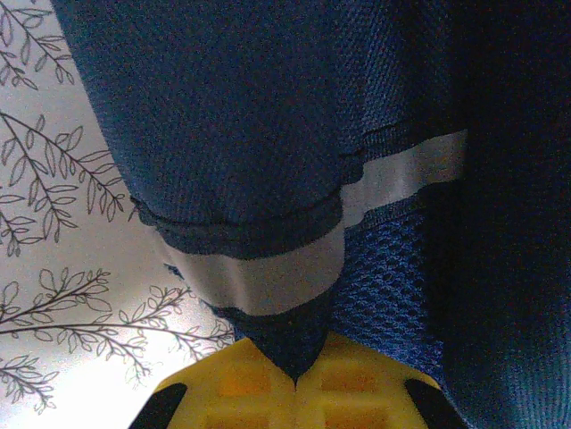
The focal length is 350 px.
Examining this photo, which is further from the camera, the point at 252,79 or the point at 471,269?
the point at 471,269

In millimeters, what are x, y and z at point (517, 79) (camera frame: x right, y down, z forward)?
(43, -25, 64)

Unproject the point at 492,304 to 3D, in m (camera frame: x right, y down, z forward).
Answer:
(0.046, 0.020, 0.077)

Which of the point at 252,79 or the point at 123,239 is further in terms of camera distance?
the point at 123,239

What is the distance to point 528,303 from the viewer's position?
0.232ft

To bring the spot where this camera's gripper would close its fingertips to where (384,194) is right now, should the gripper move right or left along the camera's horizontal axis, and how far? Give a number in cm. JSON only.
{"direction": "right", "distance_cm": 2.1}

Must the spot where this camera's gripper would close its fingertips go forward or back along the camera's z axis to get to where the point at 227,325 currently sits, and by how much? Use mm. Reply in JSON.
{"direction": "forward", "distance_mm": 27}

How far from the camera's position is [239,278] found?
0.063 meters

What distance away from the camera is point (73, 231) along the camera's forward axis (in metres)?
0.089

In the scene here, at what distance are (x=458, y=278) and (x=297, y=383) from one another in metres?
0.049

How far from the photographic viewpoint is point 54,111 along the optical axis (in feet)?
0.273

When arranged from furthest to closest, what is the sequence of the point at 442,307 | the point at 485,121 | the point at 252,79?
the point at 442,307, the point at 485,121, the point at 252,79

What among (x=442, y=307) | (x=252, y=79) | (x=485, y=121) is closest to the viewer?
(x=252, y=79)

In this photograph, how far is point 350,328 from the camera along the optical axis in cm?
9.1

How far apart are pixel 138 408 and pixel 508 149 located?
0.394 ft

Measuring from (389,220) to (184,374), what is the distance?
57 mm

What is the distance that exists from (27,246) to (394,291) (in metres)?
0.091

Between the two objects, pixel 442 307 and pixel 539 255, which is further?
pixel 442 307

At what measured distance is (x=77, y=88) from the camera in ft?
0.281

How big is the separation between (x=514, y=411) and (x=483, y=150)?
0.196 ft

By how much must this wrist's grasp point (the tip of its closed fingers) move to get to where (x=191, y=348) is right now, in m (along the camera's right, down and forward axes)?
(-0.034, 0.009, 0.020)

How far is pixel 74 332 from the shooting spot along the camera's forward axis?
0.092 metres

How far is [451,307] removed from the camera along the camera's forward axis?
0.090 m

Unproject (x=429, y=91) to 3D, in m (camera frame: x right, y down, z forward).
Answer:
(0.030, -0.026, 0.073)

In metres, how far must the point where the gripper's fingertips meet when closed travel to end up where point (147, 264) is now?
0.048

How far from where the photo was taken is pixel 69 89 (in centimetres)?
8.5
